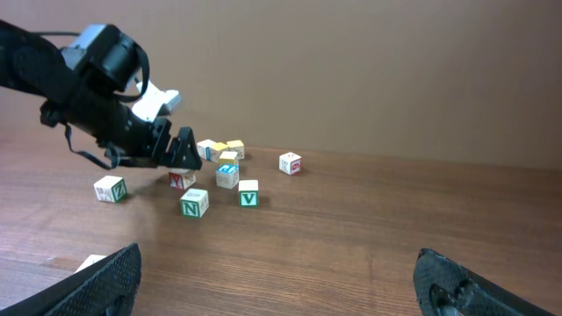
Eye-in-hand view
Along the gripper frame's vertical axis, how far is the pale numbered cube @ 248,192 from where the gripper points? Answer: For the arm to point straight at the pale numbered cube @ 248,192, its up/down shift in the tool frame is 0.157 meters down.
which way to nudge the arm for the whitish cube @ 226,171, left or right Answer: My answer: left.
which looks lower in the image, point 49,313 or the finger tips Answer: Point 49,313 is lower in the image.
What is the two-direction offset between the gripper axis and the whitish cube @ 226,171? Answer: In the gripper's frame, pointing the fingers straight at the whitish cube @ 226,171 calls for a shift of 0.089 meters left and 0.151 meters down.
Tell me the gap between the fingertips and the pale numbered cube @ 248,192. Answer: Around 0.341 meters to the pale numbered cube @ 248,192.
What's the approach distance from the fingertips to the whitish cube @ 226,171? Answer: 0.357 meters.
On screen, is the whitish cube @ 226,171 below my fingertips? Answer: No.
